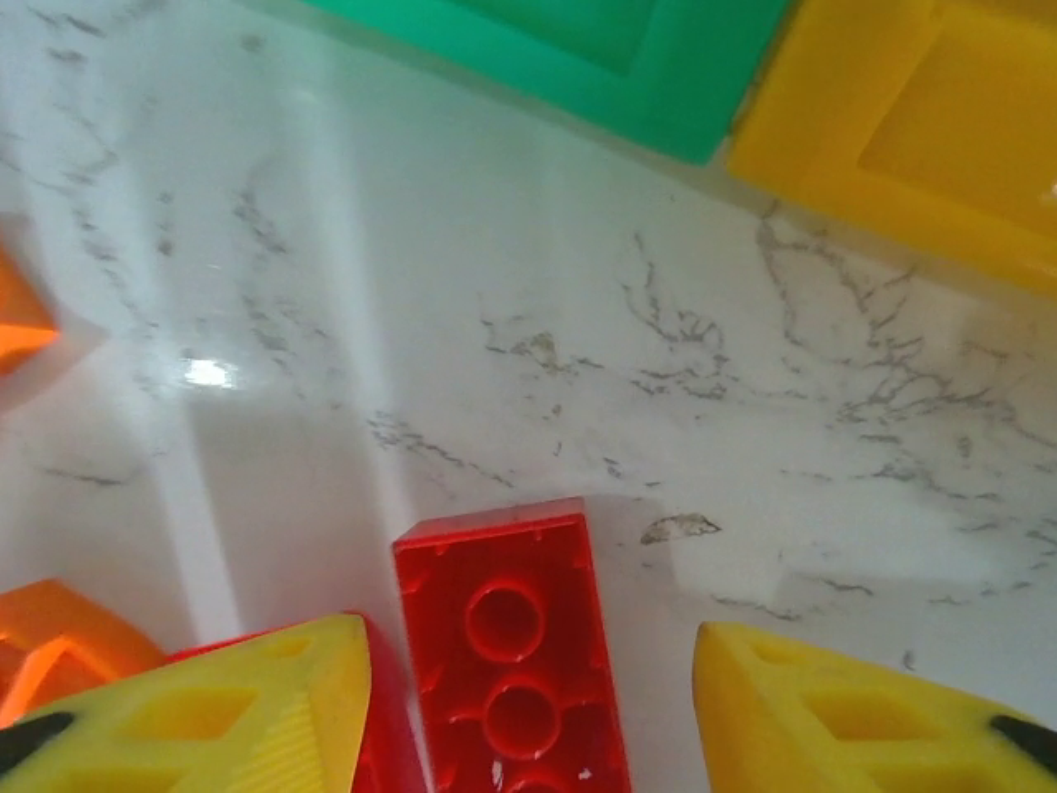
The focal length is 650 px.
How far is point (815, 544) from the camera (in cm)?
12.1
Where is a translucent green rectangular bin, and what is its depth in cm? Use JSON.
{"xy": [654, 70], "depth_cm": 8.6}
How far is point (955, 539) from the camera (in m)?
0.12
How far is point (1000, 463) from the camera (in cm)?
11.8
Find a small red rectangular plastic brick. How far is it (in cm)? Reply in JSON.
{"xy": [497, 585], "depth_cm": 10.6}
